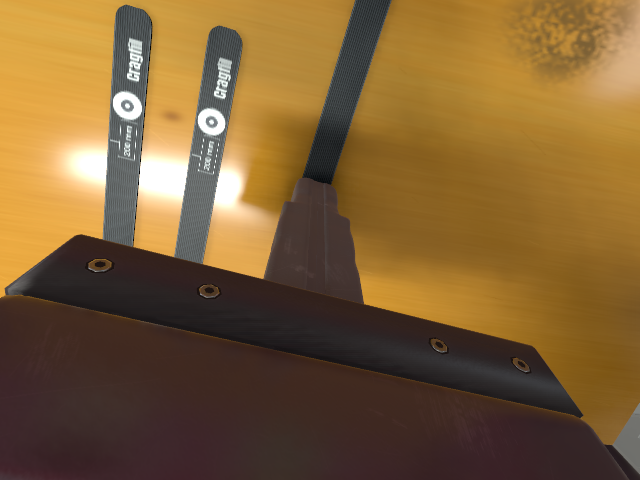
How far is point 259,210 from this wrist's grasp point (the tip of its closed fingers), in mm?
30

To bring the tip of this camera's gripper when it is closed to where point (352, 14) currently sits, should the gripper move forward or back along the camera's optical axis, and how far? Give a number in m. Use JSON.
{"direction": "back", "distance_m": 0.027}

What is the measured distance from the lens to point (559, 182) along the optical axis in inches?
7.53

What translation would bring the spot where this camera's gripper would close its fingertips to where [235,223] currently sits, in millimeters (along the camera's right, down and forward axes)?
(-43, 12, 6)

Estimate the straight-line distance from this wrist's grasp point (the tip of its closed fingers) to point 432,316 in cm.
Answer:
10.9

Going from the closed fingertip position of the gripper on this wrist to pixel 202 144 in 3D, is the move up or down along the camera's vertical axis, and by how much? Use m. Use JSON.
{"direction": "up", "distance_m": 0.028}

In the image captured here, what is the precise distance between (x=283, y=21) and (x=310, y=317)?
0.15 metres

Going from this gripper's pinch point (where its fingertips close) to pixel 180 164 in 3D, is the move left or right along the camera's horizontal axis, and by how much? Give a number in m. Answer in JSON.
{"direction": "left", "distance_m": 0.069}

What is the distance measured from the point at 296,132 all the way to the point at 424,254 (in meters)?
0.10

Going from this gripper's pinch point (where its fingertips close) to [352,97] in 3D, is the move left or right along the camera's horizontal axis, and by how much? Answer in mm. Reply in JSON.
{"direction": "right", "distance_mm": 21}

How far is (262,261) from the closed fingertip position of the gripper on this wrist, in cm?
4.7

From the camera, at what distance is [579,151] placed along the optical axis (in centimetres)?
18.6

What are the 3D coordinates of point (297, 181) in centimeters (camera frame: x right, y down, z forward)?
(-1.1, -3.0, 17.3)

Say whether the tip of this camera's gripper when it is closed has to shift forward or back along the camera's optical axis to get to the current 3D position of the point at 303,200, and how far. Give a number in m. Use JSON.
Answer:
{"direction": "back", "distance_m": 0.035}

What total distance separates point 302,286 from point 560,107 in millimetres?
175

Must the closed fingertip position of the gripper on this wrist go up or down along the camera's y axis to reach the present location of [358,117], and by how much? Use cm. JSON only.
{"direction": "up", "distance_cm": 4.2}

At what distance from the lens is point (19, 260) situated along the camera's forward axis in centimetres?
19.1

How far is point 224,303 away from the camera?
2.60 inches

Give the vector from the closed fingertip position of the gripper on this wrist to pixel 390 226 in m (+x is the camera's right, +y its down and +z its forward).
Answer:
(0.045, 0.013, 0.011)

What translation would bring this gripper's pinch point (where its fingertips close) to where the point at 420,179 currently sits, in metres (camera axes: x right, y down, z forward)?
(0.060, -0.012, 0.002)
